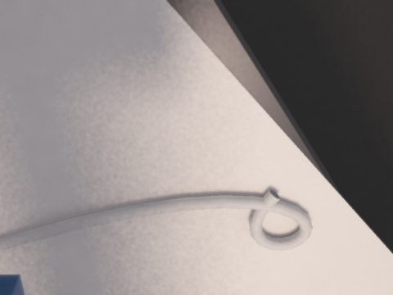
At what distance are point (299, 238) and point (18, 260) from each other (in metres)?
0.135

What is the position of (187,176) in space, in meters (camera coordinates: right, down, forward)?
(-0.004, 0.013, 0.201)

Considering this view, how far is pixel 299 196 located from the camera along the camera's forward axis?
0.209 meters

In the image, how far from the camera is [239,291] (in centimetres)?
23.5

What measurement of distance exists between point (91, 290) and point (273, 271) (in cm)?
9.3

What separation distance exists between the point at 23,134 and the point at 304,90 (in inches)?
31.80

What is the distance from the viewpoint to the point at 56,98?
180mm

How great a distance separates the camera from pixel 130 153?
7.64 inches

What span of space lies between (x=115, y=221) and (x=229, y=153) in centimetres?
6.0

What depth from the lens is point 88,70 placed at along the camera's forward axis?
0.176 metres

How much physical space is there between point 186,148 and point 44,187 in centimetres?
6.6

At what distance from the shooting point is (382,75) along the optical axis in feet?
3.038

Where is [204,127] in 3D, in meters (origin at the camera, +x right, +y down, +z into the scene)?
(0.003, -0.008, 0.190)

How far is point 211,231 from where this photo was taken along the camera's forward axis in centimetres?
21.6

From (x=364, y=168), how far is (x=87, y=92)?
3.107 ft

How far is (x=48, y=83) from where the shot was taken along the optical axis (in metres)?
0.178

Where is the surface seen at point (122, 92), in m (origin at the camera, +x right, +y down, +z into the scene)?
(-0.030, -0.022, 0.181)

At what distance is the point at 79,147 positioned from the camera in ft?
0.628
